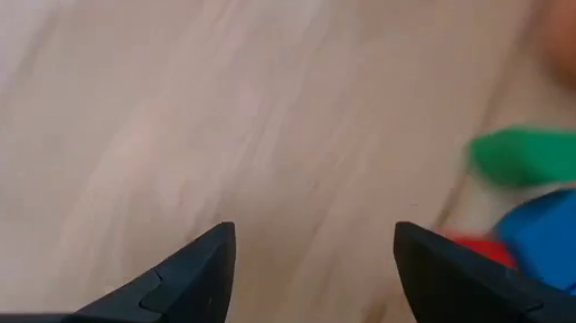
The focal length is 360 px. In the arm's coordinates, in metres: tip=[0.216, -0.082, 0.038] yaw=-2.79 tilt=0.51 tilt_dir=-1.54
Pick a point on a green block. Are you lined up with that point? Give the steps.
Green block: at (532, 155)
Where the gripper would land: (282, 237)
Offset right in the picture ≈ 0.099 m
Offset up in the picture ≈ 0.032 m
Picture right, in the arm's axes = (cos(yaw), sin(yaw)) = (cos(-2.79), sin(-2.79)) = (-0.939, -0.344)
Picture up, in the arm's axes = (-sin(yaw), cos(yaw)) = (0.344, -0.939)
Move = offset right * picture right + offset up * picture up = 0.099 * (-0.939, -0.344) + 0.032 * (0.344, -0.939) = (-0.082, -0.064) m
Target = tip + move = (0.216, -0.082) + (-0.082, -0.064) = (0.134, -0.146) m
Distance to move = sqrt((-0.082)^2 + (-0.064)^2) = 0.104 m
Lined up (within 0.02 m)? 0.104 >= 0.02, so no
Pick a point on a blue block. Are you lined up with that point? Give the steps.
Blue block: at (562, 236)
Where the gripper would land: (282, 237)
Offset right in the picture ≈ 0.114 m
Offset up in the picture ≈ -0.001 m
Picture right, in the arm's axes = (cos(yaw), sin(yaw)) = (cos(-2.79), sin(-2.79)) = (-0.939, -0.344)
Picture up, in the arm's axes = (-sin(yaw), cos(yaw)) = (0.344, -0.939)
Move = offset right * picture right + offset up * picture up = 0.114 * (-0.939, -0.344) + (-0.001) * (0.344, -0.939) = (-0.107, -0.038) m
Target = tip + move = (0.216, -0.082) + (-0.107, -0.038) = (0.109, -0.120) m
Distance to move = sqrt((-0.107)^2 + (-0.038)^2) = 0.114 m
Lined up (within 0.02 m)? 0.114 >= 0.02, so no
